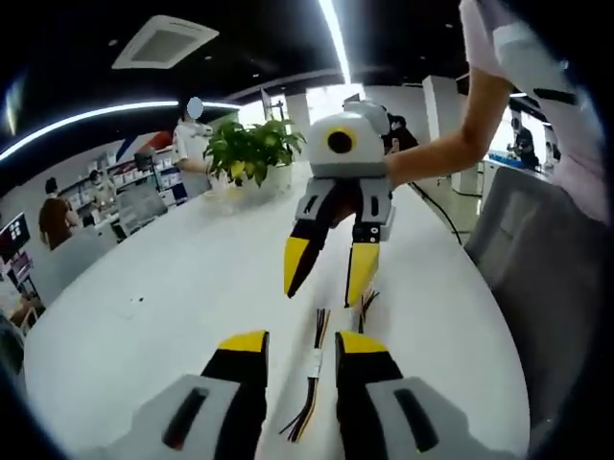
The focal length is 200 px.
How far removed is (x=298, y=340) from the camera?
20.4 centimetres

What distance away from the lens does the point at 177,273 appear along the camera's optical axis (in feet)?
1.199

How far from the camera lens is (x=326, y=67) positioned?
3.378 metres

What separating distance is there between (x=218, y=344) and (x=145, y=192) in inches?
100.85

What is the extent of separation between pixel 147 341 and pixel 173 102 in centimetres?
501.1

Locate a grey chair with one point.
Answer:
[537,249]

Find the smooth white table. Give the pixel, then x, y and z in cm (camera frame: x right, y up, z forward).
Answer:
[173,287], at (-25.5, -9.7, 31.9)

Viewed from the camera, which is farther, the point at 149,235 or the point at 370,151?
the point at 149,235

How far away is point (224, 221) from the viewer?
607 millimetres

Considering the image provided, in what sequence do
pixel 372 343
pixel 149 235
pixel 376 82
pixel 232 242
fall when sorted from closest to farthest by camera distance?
1. pixel 372 343
2. pixel 232 242
3. pixel 149 235
4. pixel 376 82

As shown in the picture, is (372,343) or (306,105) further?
(306,105)

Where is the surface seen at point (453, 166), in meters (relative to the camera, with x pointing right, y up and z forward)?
(0.254, 0.122, 0.266)

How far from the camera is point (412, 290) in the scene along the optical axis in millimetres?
240

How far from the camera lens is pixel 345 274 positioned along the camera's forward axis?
298mm

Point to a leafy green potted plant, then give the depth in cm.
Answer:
(251,149), 61.9 cm

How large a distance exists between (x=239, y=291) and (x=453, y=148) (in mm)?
429

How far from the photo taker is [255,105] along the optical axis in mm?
4711

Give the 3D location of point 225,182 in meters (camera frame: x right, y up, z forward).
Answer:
(-0.316, 0.215, 0.733)

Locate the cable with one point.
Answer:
(314, 376)

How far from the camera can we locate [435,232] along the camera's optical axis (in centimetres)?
36.2

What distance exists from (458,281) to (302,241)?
240mm
